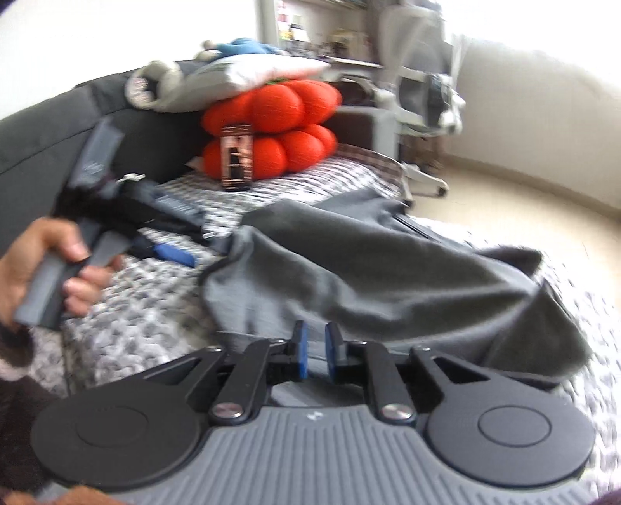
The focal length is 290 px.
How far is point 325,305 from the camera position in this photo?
0.262 meters

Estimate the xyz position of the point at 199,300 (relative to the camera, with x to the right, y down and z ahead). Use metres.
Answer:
(-0.118, 0.044, 0.285)

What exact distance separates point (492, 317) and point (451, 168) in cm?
196.2

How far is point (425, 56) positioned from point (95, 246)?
1.386 m

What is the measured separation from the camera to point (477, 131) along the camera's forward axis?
1635mm

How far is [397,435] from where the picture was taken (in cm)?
4.7

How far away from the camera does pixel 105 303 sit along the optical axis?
0.306m

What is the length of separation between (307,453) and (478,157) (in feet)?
7.215

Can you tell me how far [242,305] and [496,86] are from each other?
6.839ft

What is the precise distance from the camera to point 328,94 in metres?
0.613

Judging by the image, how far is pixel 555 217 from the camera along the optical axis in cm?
119.3

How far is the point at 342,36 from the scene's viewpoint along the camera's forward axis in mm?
1526

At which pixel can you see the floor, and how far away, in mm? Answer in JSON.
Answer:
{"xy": [524, 202], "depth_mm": 1342}

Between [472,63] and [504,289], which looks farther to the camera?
[472,63]

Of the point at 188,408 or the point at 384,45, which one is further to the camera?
the point at 384,45

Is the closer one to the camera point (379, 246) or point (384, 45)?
point (379, 246)

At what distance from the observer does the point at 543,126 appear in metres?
1.303

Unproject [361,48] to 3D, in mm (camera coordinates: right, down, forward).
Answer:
(335, -1418, 1562)
